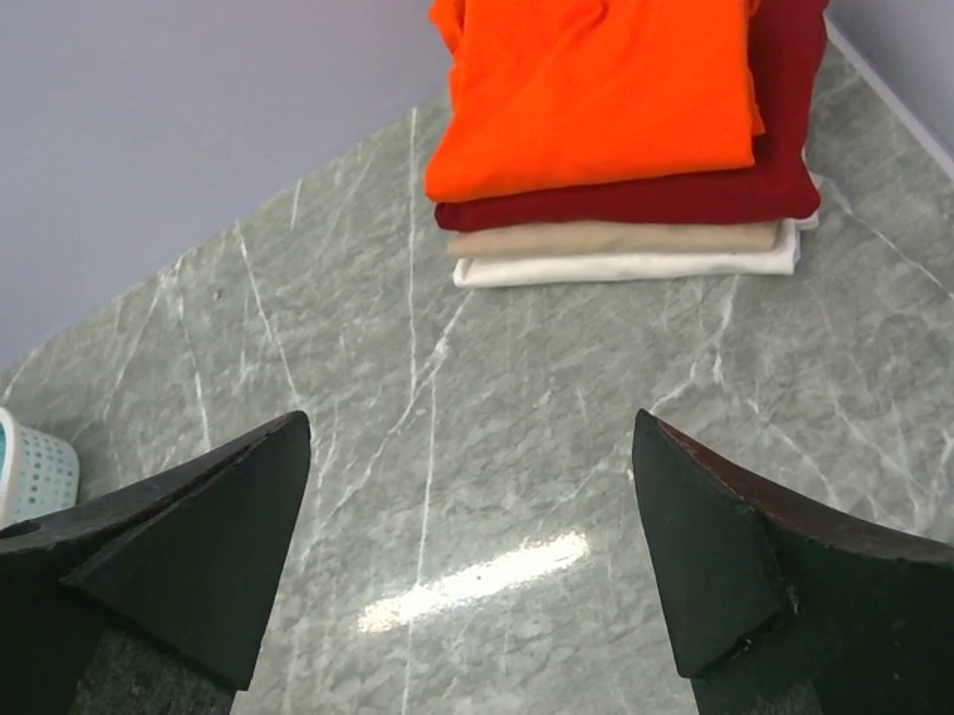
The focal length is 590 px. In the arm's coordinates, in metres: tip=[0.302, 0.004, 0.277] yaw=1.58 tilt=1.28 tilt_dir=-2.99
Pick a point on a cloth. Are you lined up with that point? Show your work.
Cloth: at (574, 93)
Spot straight below the gripper: (664, 520)
Error right in the picture ≈ -0.010 m
Error up in the picture ≈ 0.252 m
Picture right, in the arm's axes = (cos(yaw), sin(yaw)) = (cos(1.58), sin(1.58)) = (-0.009, 1.000)
Picture up, in the arm's axes = (-sin(yaw), cos(yaw)) = (-1.000, -0.009)
Move = error right × picture right + error up × picture up = -0.010 × (-0.009, 1.000) + 0.252 × (-1.000, -0.009) = (-0.252, -0.012) m
New position = tip + move = (0.302, 0.004) + (-0.252, -0.012) = (0.050, -0.008) m
Length of the move = √((-0.252)² + (-0.012)²) = 0.252 m
Lined up (within 0.02 m)? 0.252 ≥ 0.02, so no
